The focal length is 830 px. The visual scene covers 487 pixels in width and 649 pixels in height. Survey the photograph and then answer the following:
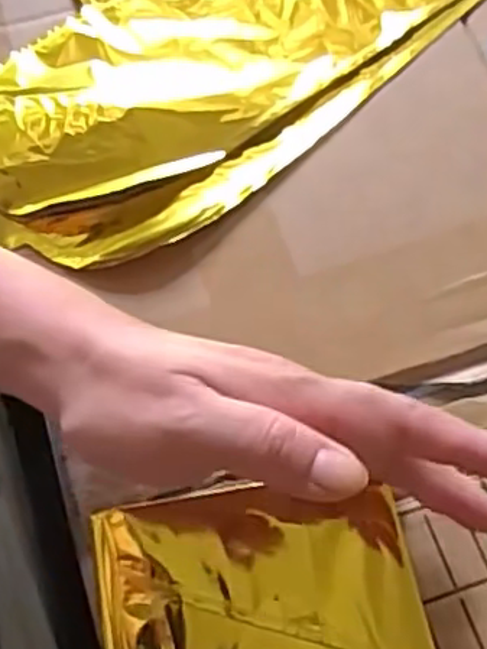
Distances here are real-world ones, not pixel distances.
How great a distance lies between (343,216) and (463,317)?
68 millimetres

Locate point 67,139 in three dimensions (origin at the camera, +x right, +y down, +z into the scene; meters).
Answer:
(-0.083, -0.087, 0.376)

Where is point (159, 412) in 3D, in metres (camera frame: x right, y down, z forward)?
(-0.025, 0.026, 0.245)

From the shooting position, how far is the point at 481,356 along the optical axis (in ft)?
1.202

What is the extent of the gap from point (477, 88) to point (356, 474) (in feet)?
0.816

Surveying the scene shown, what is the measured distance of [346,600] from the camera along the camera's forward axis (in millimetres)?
316

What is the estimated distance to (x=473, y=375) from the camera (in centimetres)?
36.4

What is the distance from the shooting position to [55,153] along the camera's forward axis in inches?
14.66

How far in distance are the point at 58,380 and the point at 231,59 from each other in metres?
0.204

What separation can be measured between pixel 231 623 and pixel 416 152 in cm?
22.4

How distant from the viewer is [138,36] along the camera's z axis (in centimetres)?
40.3

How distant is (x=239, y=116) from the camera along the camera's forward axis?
0.395 meters

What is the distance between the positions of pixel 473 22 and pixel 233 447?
11.58 inches

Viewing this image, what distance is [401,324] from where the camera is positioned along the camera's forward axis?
0.367 m

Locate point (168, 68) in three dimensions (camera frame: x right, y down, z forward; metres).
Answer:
(-0.037, -0.126, 0.396)

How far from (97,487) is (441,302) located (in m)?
0.167

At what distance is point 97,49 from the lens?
1.301ft

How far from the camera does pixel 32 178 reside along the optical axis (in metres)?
0.364
